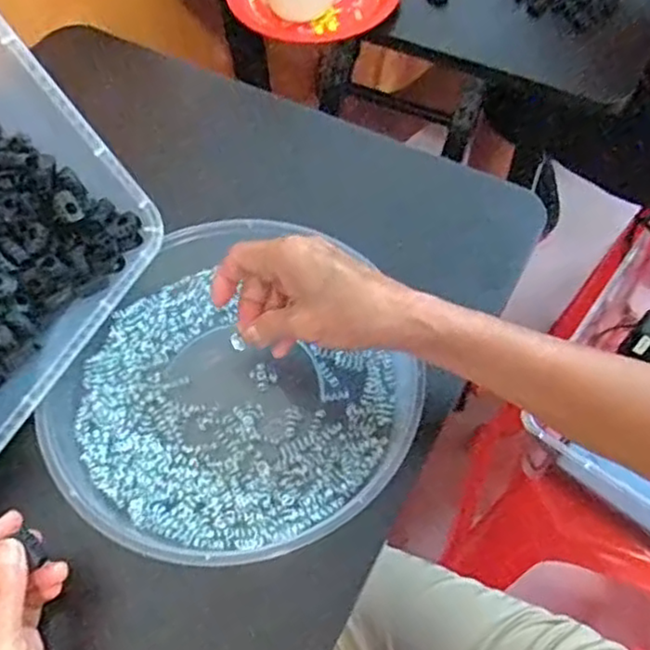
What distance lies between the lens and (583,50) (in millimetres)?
662

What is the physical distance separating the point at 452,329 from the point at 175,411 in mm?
192

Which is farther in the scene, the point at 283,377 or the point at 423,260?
the point at 423,260

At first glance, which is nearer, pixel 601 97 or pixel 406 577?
pixel 406 577

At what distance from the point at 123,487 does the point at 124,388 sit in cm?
7.0

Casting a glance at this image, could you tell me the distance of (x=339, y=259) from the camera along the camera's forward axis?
1.290 ft

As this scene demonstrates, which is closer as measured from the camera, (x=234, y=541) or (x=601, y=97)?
(x=234, y=541)

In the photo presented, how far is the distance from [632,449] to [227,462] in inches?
9.56

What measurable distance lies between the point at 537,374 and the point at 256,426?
181mm

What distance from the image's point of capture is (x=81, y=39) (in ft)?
2.102

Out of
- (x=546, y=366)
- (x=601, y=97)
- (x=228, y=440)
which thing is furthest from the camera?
(x=601, y=97)

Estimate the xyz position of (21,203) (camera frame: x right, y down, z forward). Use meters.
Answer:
(-0.195, -0.078, 0.450)

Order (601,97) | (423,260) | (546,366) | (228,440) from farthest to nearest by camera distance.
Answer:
1. (601,97)
2. (423,260)
3. (228,440)
4. (546,366)

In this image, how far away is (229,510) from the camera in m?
0.408

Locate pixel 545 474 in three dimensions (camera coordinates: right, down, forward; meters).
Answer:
(0.233, 0.159, 0.694)

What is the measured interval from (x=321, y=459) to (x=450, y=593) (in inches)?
10.14

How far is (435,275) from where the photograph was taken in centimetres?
59.4

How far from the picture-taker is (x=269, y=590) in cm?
41.2

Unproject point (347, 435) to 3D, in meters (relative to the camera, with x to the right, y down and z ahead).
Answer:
(0.015, 0.071, 0.431)

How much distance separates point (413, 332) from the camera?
0.375m

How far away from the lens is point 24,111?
0.433 meters

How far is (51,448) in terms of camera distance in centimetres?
40.9

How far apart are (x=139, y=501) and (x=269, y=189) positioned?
326mm
